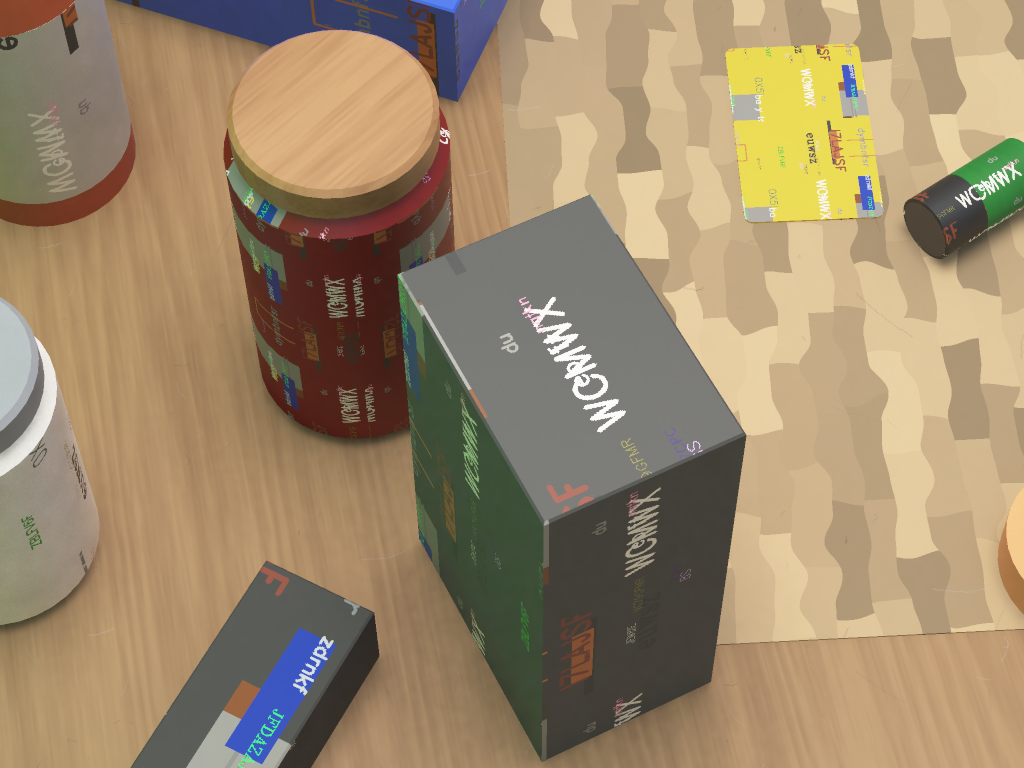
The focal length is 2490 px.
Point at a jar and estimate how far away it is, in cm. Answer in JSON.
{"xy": [336, 219], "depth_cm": 79.8}
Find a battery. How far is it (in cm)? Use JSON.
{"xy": [968, 200], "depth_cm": 93.6}
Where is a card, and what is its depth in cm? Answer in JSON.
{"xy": [803, 134], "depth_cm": 98.3}
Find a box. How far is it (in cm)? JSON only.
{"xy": [569, 472], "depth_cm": 71.0}
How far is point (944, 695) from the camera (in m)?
0.86
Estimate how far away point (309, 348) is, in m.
0.86
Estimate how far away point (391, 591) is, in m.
0.88
